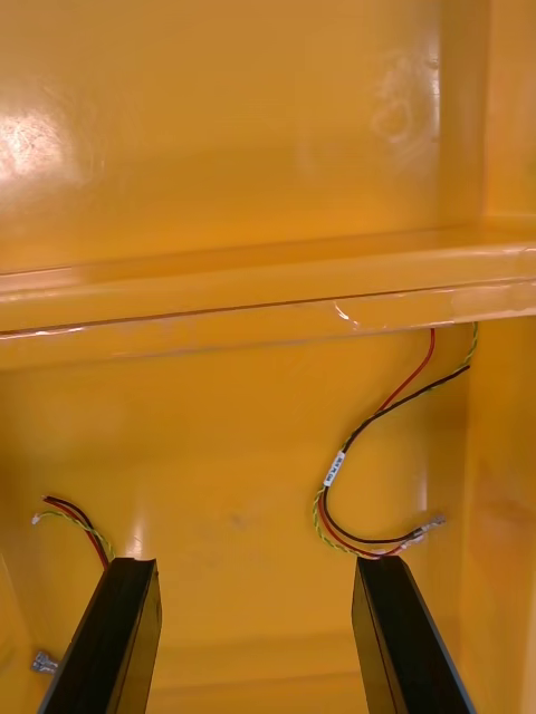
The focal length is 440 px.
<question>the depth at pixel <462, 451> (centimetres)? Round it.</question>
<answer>approximately 27 centimetres</answer>
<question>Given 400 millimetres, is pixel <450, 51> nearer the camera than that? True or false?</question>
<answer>true</answer>
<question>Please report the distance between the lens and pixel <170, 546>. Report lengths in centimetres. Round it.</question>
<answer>approximately 28 centimetres</answer>
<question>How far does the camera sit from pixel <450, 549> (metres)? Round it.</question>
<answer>approximately 0.29 metres</answer>
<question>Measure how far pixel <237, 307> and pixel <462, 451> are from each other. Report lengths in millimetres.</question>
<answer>approximately 182 millimetres</answer>
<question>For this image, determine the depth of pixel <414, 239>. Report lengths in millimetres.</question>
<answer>approximately 205 millimetres</answer>
